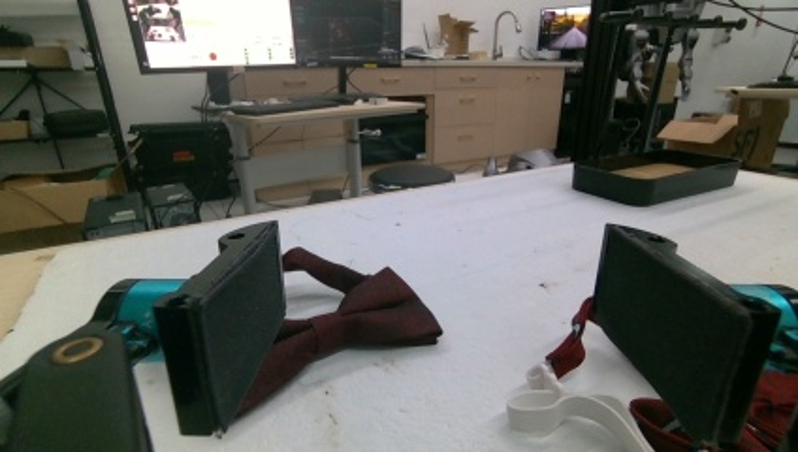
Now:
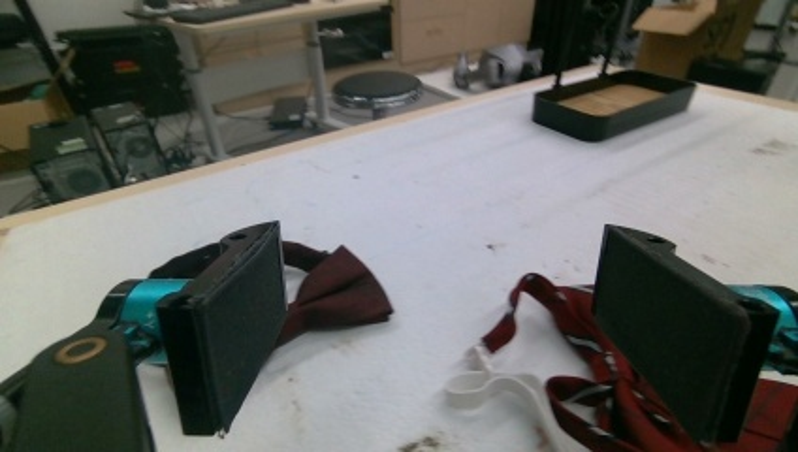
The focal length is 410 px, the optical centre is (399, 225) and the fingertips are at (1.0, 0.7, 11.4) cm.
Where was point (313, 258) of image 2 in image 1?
[354, 279]
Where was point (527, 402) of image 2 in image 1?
[610, 428]
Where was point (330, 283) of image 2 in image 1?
[372, 299]
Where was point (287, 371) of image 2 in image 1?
[323, 385]
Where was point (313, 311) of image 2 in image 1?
[355, 323]
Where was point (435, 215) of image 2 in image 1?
[481, 257]
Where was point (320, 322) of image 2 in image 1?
[361, 338]
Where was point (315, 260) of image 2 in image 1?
[356, 281]
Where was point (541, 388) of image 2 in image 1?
[625, 411]
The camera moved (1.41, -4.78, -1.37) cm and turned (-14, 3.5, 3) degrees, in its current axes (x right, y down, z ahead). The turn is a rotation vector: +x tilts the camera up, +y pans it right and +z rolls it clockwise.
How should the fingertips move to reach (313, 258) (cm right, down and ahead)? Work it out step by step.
In image 1: (354, 279)
Lens distortion: small
Corrected for the turn = (354, 279) rotated by (14, -3.5, -3) degrees = (329, 181)
Shift in y = 181 - 258 = -77 px
Pixels from centre = 181 - 225 = -44 px
Depth = (focal length × move down - pixels from centre × move ahead) / shift = (410 × (-4.78) - (-44) × (-1.37)) / (-77) = (-1959.8 - 60.28) / (-77) = -2020.08 / (-77) = 26.2 cm
Right of the camera = (x - centre x) × depth / focal length = (313 - 399) × 26.2 / 410 = -5.5 cm
Down from the camera = (y - centre y) × depth / focal length = (258 - 225) × 26.2 / 410 = 2.1 cm
Offset = (right, down, depth) - fingertips = (-5.5, 2.1, 26.2) - (1.0, 0.7, 11.4) = (-6.5, 1.4, 14.8) cm
Would closing now pinch that exact spot? no
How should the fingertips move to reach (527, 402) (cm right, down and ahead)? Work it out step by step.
In image 1: (610, 428)
Lens distortion: small
Corrected for the turn = (610, 428) rotated by (14, -3.5, -3) degrees = (571, 302)
Shift in y = 302 - 402 = -100 px
Pixels from centre = 302 - 225 = 77 px
Depth = (focal length × move down - pixels from centre × move ahead) / shift = (410 × (-4.78) - 77 × (-1.37)) / (-100) = (-1959.8 - (-105.49)) / (-100) = -1854.31 / (-100) = 18.5 cm
Right of the camera = (x - centre x) × depth / focal length = (527 - 399) × 18.5 / 410 = 5.8 cm
Down from the camera = (y - centre y) × depth / focal length = (402 - 225) × 18.5 / 410 = 8.0 cm
Offset = (right, down, depth) - fingertips = (5.8, 8.0, 18.5) - (1.0, 0.7, 11.4) = (4.8, 7.3, 7.1) cm
Would closing now pinch that exact spot? no
